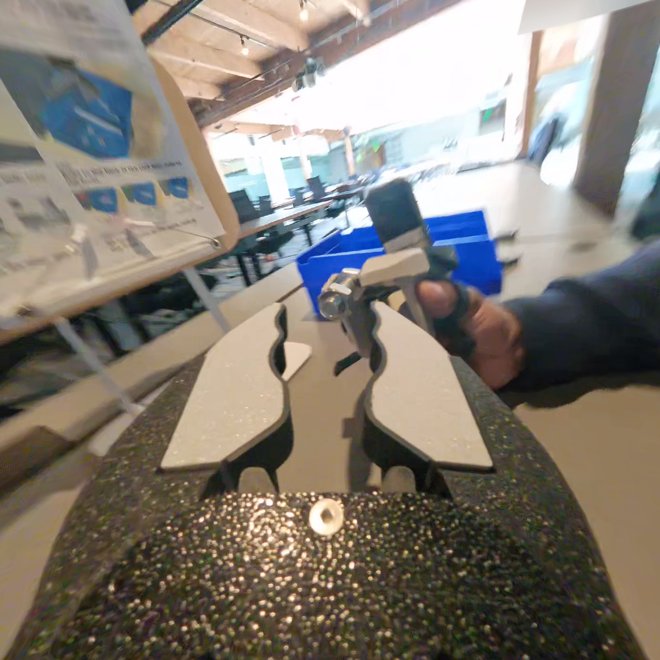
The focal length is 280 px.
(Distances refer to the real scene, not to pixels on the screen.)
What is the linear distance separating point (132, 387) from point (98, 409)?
0.045 m

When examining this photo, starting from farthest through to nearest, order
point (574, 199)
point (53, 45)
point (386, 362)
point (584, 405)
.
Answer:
point (574, 199) > point (53, 45) > point (584, 405) > point (386, 362)

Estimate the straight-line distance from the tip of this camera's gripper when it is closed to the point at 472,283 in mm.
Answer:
291

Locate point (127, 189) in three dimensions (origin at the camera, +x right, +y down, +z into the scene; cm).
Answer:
(-21.2, -14.7, 29.0)

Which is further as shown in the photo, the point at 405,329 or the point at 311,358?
the point at 311,358

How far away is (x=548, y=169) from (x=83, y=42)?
4.754m

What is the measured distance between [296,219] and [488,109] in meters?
4.421

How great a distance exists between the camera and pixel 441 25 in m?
4.436

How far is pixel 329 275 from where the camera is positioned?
0.428 meters

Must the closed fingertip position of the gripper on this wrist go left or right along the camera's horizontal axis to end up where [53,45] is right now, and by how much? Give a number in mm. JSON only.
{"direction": "left", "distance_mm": 244}

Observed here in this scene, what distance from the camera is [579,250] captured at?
49.5 cm

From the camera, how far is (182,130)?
34.0 centimetres

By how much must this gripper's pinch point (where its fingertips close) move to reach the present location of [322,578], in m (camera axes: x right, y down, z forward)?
(0.000, 0.049, -0.101)

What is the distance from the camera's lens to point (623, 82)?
3.696 feet

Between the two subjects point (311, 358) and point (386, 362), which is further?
point (311, 358)

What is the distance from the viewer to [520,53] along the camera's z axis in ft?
14.106

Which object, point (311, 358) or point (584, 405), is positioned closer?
point (584, 405)

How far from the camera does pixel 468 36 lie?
440.2cm

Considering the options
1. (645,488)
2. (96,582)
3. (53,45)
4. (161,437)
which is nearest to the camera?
(96,582)

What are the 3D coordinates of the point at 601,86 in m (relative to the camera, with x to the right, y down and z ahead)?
(1.135, -1.019, 1.160)

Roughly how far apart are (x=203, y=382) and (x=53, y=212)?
0.939 feet

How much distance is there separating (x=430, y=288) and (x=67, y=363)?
10.739 feet

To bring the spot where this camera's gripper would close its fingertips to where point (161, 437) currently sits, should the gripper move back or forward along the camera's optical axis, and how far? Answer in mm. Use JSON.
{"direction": "back", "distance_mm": 76}

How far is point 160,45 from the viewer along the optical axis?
4.073 m

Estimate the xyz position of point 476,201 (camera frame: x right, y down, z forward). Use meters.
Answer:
(0.595, -0.521, 1.127)

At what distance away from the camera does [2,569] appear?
0.654 feet

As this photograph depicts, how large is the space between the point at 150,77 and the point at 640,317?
0.522m
